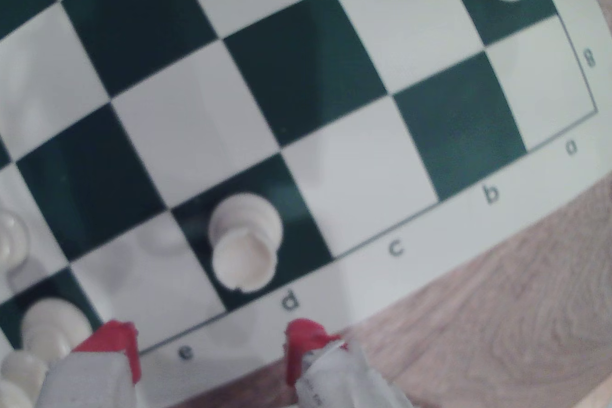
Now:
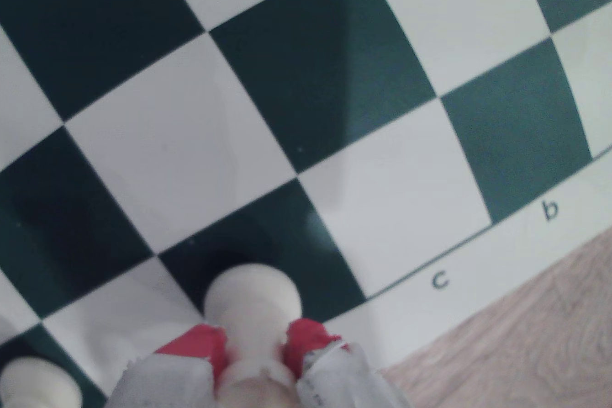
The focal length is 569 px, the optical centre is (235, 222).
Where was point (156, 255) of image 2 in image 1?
[169, 209]
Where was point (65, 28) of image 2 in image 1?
[118, 31]
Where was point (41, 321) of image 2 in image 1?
[69, 264]
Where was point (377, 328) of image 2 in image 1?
[343, 287]
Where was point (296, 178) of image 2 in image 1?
[279, 153]
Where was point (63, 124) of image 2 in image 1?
[110, 100]
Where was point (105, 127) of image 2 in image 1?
[140, 106]
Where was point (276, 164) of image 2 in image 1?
[264, 141]
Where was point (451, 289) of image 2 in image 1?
[406, 257]
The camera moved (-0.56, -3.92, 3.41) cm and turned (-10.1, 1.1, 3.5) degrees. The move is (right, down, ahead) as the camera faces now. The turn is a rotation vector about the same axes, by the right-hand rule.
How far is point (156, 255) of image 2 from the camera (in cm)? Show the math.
Same point in image 1: (169, 209)
Lens distortion: small
Without the rotation = (169, 209) rotated by (10.1, -1.1, -3.5) degrees = (153, 112)
Disparity in y = 112 - 255 = -143 px
Pixels from centre = 112 - 222 = -110 px
Depth = (focal length × move down - pixels from centre × move ahead) / disparity = (569 × (-3.92) - (-110) × 3.41) / (-143) = (-2230.48 - (-375.1)) / (-143) = -1855.38 / (-143) = 13.0 cm
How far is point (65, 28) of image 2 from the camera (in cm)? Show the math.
Same point in image 1: (118, 31)
Lens distortion: too large to triangulate
Estimated depth ≈ 10.9 cm
